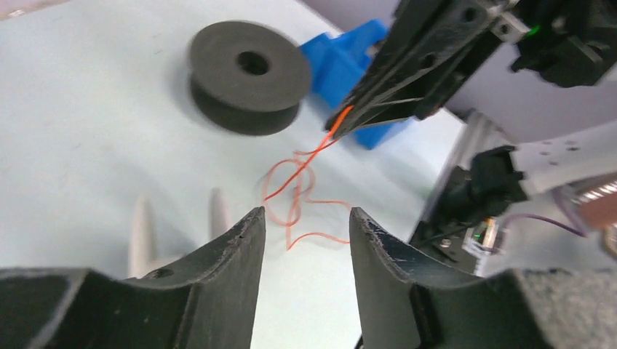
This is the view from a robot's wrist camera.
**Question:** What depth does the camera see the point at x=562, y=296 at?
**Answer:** 3.3 cm

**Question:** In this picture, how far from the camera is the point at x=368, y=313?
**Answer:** 10.2 cm

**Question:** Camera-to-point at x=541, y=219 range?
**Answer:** 62.8 cm

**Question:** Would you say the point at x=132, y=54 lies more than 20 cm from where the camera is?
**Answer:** yes

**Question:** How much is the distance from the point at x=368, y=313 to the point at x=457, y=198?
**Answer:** 47.9 cm

